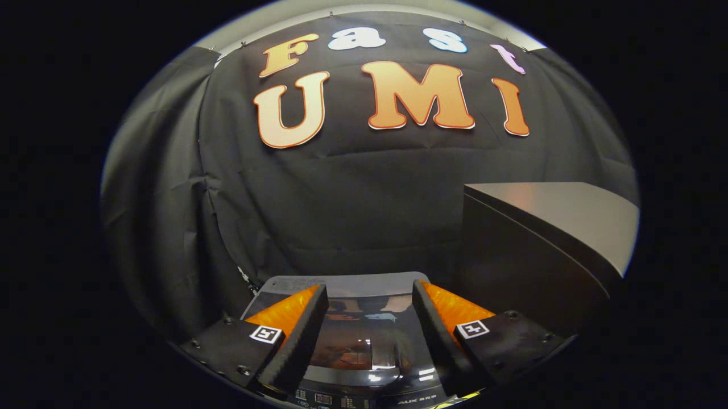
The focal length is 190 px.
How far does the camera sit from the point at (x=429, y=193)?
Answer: 0.570 m.
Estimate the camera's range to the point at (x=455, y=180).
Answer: 0.551 m or so.
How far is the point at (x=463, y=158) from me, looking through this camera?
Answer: Estimated at 0.525 m.
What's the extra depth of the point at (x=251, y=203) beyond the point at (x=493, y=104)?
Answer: Something like 0.204 m.
